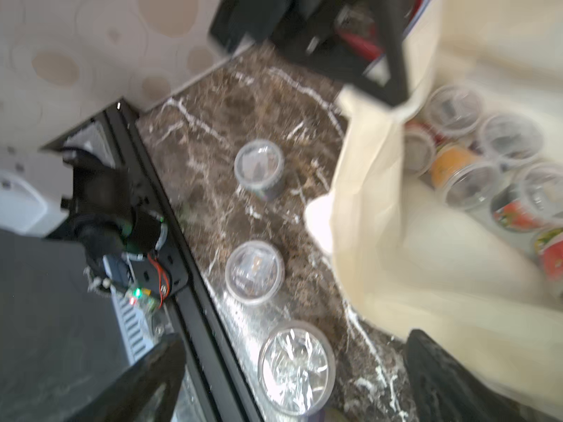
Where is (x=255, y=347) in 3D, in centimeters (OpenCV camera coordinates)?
(-3.3, 16.4, 30.8)

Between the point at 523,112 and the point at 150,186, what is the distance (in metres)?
0.547

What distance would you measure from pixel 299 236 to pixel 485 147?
9.94 inches

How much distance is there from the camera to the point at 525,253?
26.4cm

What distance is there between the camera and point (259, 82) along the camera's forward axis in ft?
1.523

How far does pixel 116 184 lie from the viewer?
0.961ft

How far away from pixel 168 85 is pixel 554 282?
0.700 m

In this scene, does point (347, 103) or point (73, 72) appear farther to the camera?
point (73, 72)

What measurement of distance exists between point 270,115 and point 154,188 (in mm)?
236

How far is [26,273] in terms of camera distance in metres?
0.410

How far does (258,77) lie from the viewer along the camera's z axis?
1.538 feet

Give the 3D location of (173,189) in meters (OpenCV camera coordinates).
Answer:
(-0.184, -0.034, 0.417)

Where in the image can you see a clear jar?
(296, 367)

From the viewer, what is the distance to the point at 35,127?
484 millimetres

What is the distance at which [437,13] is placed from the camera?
13.1 cm

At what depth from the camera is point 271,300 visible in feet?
1.062

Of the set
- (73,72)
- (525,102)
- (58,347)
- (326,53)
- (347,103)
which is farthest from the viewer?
(73,72)

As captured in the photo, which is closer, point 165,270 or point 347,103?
point 347,103
